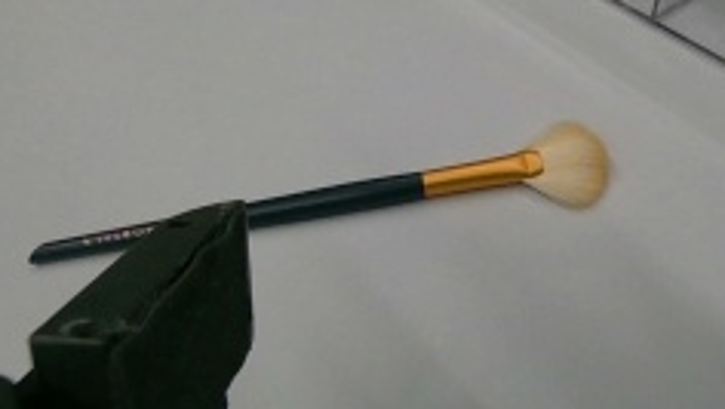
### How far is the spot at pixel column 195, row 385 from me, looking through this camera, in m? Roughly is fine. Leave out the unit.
0.08

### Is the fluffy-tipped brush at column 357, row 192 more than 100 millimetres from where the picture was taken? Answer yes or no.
Yes.

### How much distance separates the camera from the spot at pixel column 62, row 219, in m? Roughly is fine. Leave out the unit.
0.21

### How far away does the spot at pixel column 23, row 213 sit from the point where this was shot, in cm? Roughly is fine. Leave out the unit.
21

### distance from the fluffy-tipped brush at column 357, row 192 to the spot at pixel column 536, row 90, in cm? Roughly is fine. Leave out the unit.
7

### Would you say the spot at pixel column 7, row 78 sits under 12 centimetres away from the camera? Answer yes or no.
No.

